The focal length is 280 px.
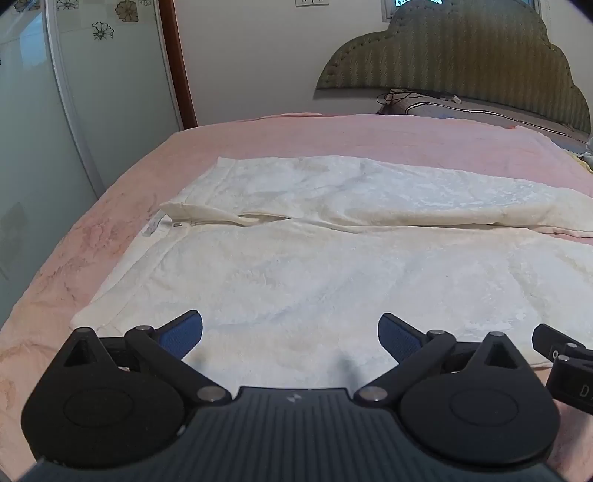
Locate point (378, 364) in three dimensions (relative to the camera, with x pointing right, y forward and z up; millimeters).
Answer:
(62, 184, -84)

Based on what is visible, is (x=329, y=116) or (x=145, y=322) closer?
(x=145, y=322)

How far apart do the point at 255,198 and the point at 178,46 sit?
4.772ft

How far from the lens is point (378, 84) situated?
1.20 metres

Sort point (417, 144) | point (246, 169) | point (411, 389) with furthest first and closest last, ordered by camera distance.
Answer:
point (417, 144) > point (246, 169) > point (411, 389)

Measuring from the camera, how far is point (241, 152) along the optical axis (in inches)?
20.02

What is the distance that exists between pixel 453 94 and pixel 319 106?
0.76 m

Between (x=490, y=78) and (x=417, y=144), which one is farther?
(x=490, y=78)

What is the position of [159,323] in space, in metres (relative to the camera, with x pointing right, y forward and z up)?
(-0.124, 0.226, -0.067)

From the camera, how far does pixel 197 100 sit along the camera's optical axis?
54.89 inches

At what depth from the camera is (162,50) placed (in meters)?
1.10

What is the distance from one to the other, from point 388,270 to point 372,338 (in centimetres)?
7.3

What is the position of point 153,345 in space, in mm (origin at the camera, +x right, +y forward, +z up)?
(-47, 80, -32)

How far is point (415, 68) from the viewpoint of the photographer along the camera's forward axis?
1109 millimetres

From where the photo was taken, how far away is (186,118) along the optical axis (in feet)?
4.69

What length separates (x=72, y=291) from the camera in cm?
26.0

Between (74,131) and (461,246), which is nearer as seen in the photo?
(461,246)

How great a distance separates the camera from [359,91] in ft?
4.15

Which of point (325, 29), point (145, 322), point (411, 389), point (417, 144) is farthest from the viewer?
point (325, 29)

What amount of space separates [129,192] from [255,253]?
309 mm

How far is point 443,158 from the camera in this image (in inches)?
17.52

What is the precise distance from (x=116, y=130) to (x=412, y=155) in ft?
3.68

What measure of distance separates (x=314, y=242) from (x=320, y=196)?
6.8cm
